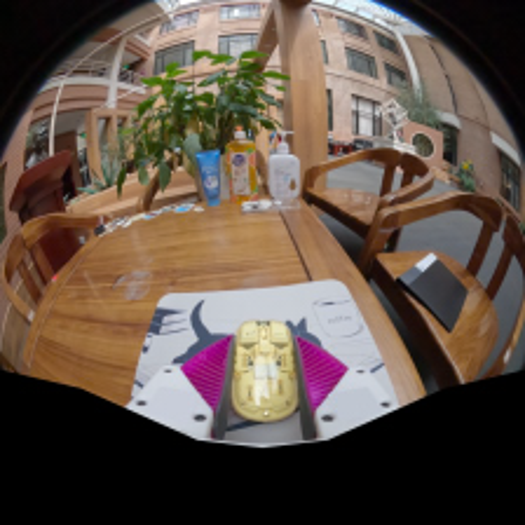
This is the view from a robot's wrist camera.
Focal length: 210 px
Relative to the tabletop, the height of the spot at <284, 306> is 0mm.
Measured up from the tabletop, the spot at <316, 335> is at 0mm.
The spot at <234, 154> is 141mm above the tabletop.
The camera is 188mm above the tabletop.
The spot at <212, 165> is 117mm above the tabletop.
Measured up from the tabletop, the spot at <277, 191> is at 27mm.
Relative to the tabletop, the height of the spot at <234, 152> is 146mm.
